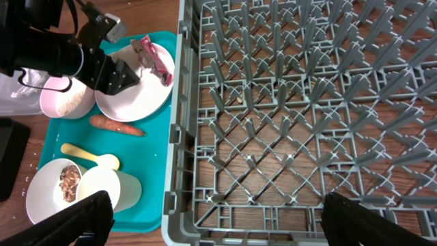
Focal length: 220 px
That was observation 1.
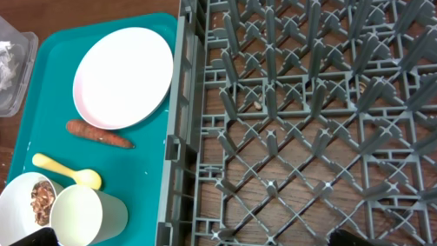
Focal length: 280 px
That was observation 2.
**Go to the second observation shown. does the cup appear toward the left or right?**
Left.

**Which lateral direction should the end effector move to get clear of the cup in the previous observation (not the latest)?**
Right.

